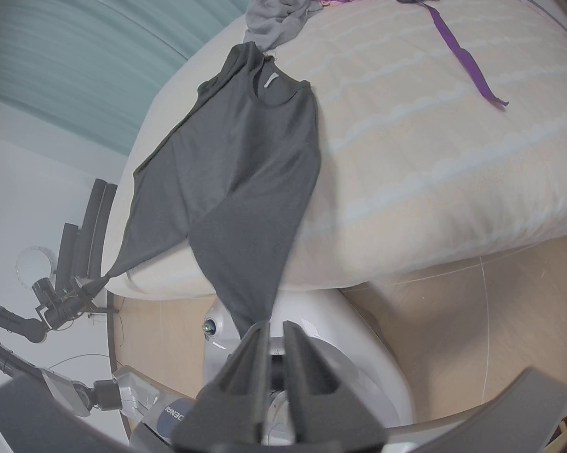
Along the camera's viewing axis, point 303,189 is 0.184m out.
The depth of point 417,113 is 0.142m.
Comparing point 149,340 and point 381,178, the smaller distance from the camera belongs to point 381,178.
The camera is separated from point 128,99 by 1.248m.
